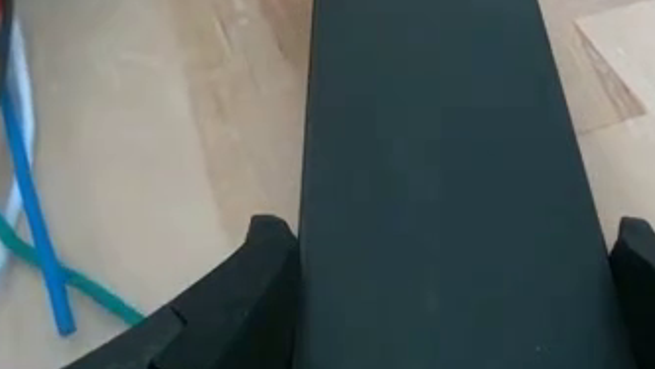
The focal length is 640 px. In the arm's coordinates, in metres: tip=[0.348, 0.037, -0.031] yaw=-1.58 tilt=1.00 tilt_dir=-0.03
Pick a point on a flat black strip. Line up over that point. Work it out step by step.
Flat black strip: at (429, 147)
Where the gripper would land: (469, 257)
Error right in the picture ≈ -0.007 m
Error up in the picture ≈ 0.014 m
Picture right, in the arm's axes = (cos(yaw), sin(yaw)) = (cos(-1.58), sin(-1.58)) = (-0.009, -1.000)
Picture up, in the arm's axes = (-sin(yaw), cos(yaw)) = (1.000, -0.009)
Move = error right × picture right + error up × picture up = -0.007 × (-0.009, -1.000) + 0.014 × (1.000, -0.009) = (0.014, 0.007) m
Goal = tip + move = (0.348, 0.037) + (0.014, 0.007) = (0.362, 0.044) m
Length of the move = √(0.014² + 0.007²) = 0.016 m
Lined up before the move (within 0.02 m)? 0.016 < 0.02, so yes
